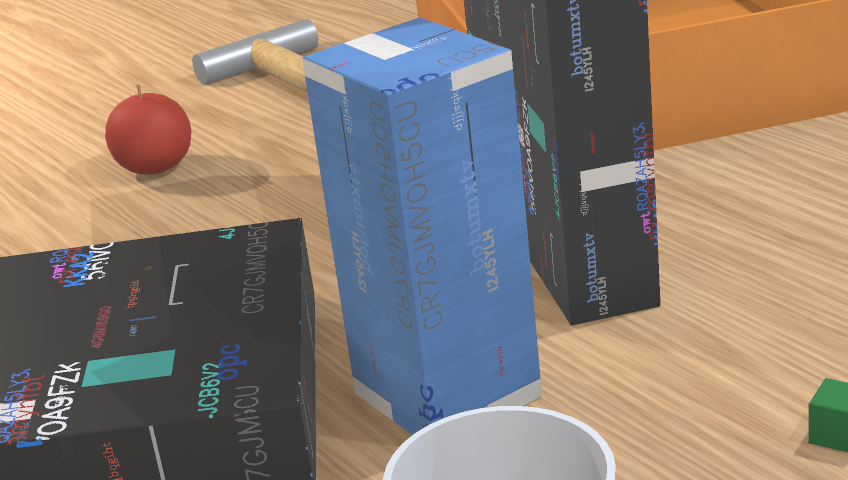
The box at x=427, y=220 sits 70.0 cm from the camera.
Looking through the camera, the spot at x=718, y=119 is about 104.5 cm away.
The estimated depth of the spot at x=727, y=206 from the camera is 95.6 cm.
